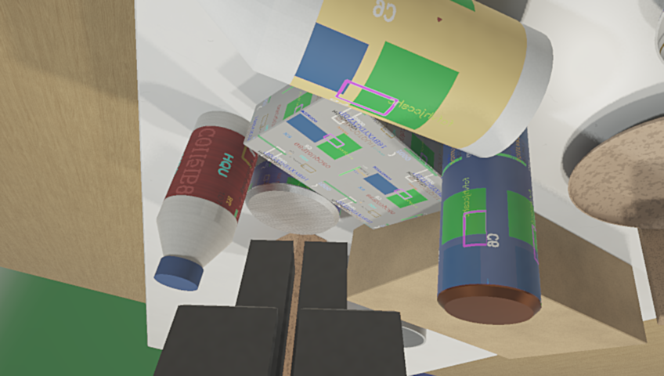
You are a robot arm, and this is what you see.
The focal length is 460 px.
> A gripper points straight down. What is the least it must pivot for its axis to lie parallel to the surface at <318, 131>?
90 deg
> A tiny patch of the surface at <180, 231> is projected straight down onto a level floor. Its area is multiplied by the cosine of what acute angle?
60 deg
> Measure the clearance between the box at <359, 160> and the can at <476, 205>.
0.5 centimetres
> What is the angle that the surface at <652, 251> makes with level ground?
90 deg
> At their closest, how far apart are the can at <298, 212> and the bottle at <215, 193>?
1.0 centimetres
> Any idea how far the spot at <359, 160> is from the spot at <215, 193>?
10.2 centimetres
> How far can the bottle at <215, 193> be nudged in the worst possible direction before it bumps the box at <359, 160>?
2.0 centimetres
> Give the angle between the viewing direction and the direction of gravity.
59 deg
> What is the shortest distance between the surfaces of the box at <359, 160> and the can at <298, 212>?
0.8 centimetres
